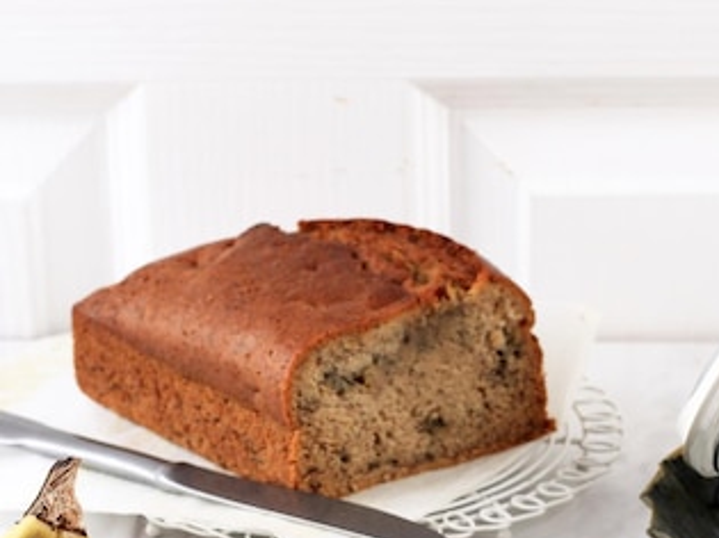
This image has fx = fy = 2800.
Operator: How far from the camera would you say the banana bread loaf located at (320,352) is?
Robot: 97.7 centimeters
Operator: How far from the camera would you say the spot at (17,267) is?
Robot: 121.5 centimeters
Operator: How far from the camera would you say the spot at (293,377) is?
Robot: 96.9 centimeters
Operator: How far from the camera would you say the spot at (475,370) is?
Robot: 101.3 centimeters
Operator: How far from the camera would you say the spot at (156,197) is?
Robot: 120.2 centimeters
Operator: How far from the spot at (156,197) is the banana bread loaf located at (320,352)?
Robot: 25.0 centimeters
